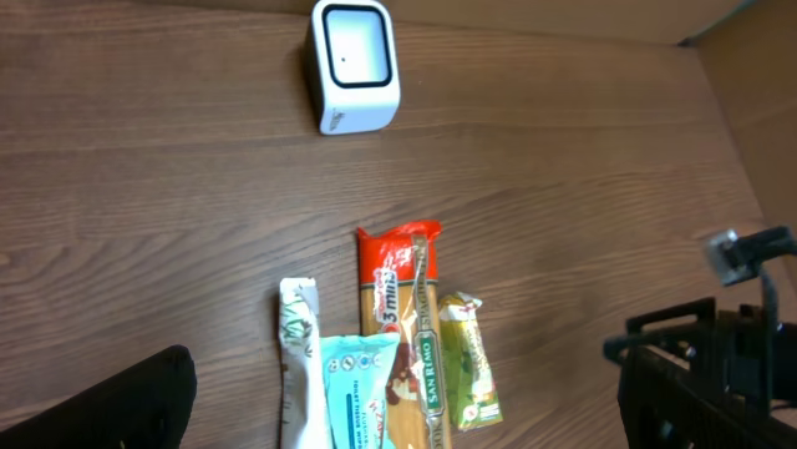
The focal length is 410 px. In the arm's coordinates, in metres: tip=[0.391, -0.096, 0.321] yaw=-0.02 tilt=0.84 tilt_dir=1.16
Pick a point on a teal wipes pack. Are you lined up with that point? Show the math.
Teal wipes pack: pixel (358, 356)
Going straight down, the gripper lands at: (261, 353)
Error right in the picture ≈ 0.084 m
Error up in the picture ≈ -0.001 m
Picture right, in the arm's axes = (cos(yaw), sin(yaw)) = (cos(-0.02), sin(-0.02)) = (1.000, -0.020)
Picture up, in the arm's axes = (-sin(yaw), cos(yaw)) = (0.020, 1.000)
Move = error right × picture right + error up × picture up = 0.084 × (1.000, -0.020) + (-0.001) × (0.020, 1.000) = (0.084, -0.003) m
Target = tip + move = (0.391, -0.096) + (0.084, -0.003) = (0.475, -0.099) m
Length of the move = √(0.084² + (-0.003)²) = 0.084 m
Lined up (within 0.02 m)? 0.084 ≥ 0.02, so no
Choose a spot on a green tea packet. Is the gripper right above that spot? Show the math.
Green tea packet: pixel (471, 393)
Going straight down, the gripper lands at: (261, 353)
Error right in the picture ≈ 0.202 m
Error up in the picture ≈ -0.037 m
Picture right, in the arm's axes = (cos(yaw), sin(yaw)) = (cos(-0.02), sin(-0.02)) = (1.000, -0.020)
Picture up, in the arm's axes = (-sin(yaw), cos(yaw)) = (0.020, 1.000)
Move = error right × picture right + error up × picture up = 0.202 × (1.000, -0.020) + (-0.037) × (0.020, 1.000) = (0.201, -0.041) m
Target = tip + move = (0.391, -0.096) + (0.201, -0.041) = (0.592, -0.137) m
Length of the move = √(0.201² + (-0.041)²) = 0.205 m
Lined up (within 0.02 m)? 0.205 ≥ 0.02, so no
